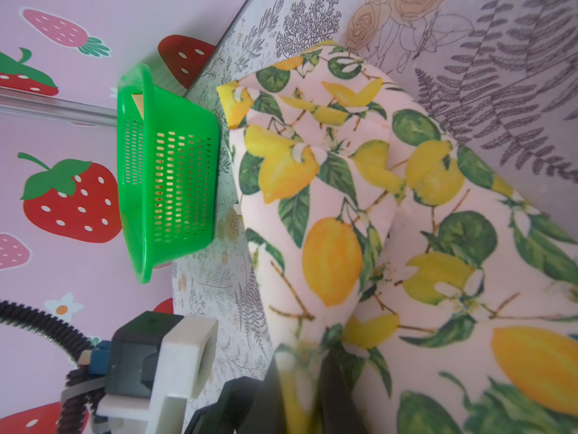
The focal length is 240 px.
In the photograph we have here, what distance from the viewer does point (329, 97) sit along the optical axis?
5.91 inches

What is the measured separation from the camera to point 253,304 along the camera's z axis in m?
0.301

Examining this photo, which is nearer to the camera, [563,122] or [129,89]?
[563,122]

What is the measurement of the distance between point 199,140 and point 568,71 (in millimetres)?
339

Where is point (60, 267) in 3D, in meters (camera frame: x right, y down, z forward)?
(-0.499, 0.103, 0.568)

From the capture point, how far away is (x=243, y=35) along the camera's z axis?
294mm

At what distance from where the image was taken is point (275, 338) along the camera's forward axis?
0.078 m

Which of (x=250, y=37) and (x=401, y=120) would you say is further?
(x=250, y=37)

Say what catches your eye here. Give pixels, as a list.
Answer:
- lemon-print skirt (337, 244)

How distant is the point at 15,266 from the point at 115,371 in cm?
61.2

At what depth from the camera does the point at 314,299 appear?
0.082 metres

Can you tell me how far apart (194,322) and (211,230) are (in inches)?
9.87

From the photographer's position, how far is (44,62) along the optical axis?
1.450 feet

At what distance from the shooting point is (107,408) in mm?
130

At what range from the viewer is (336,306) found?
3.22 inches

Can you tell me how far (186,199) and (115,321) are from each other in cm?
47.2

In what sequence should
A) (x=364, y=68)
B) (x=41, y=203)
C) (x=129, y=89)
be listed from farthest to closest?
(x=41, y=203), (x=129, y=89), (x=364, y=68)

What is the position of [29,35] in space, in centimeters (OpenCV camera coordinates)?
(-38.5, -25.2, 38.2)
